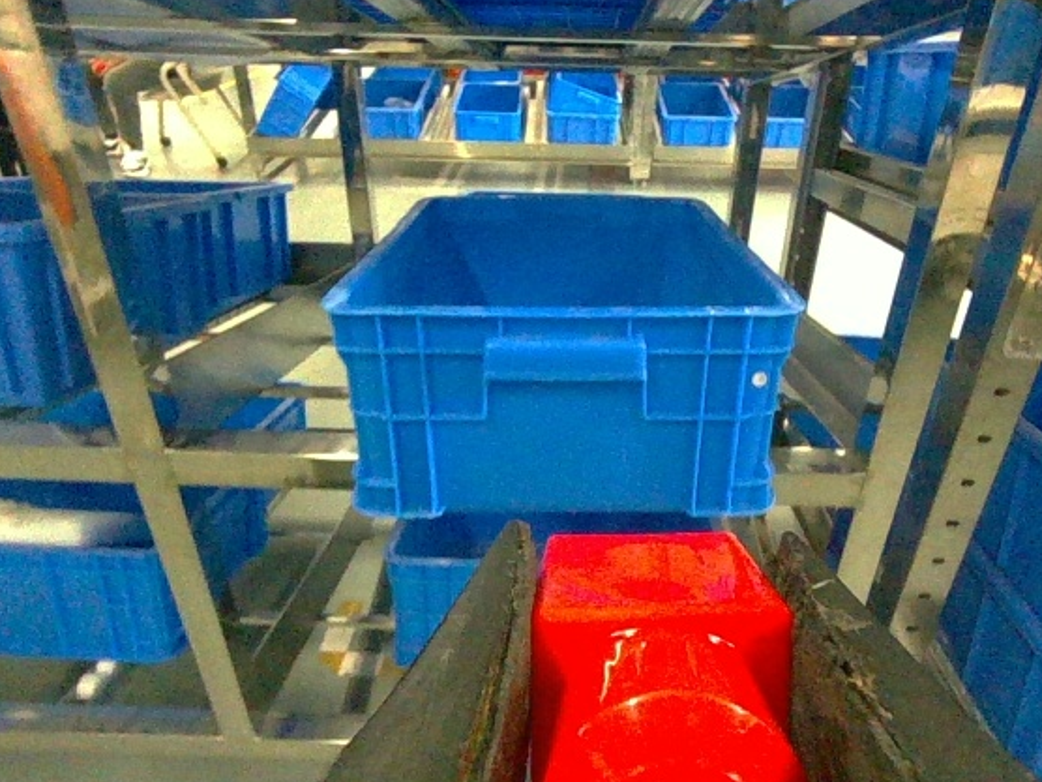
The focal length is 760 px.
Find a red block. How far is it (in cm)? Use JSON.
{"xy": [660, 676], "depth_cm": 7.4}
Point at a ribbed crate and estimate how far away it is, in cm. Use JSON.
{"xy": [565, 364], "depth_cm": 49.2}
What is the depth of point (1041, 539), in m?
0.74
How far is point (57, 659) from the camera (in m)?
0.99
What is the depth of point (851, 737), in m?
0.07
